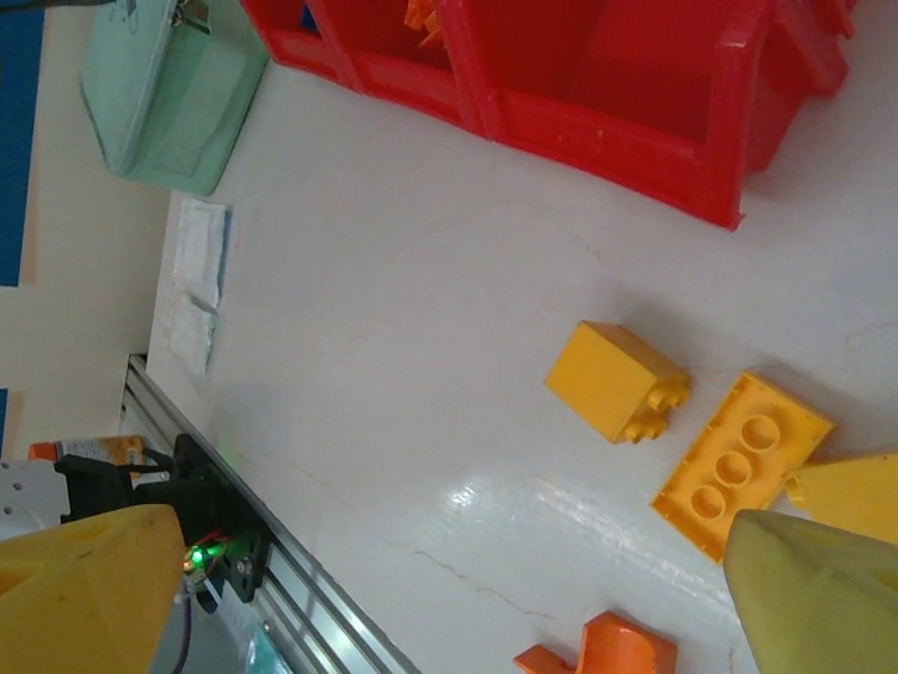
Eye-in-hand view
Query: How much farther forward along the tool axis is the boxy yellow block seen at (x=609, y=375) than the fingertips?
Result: 11.1 cm
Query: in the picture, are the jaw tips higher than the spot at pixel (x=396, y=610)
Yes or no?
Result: Yes
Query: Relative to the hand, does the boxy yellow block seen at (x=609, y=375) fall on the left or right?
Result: Right
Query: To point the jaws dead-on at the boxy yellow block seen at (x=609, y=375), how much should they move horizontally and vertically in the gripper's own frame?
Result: Right: 5.9 cm, down: 3.4 cm
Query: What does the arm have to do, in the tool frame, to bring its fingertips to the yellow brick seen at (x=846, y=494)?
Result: Right: 11.1 cm, down: 3.7 cm, forward: 5.0 cm
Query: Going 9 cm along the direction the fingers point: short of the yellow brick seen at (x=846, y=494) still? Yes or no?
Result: No
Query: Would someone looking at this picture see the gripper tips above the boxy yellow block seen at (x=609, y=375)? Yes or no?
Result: No
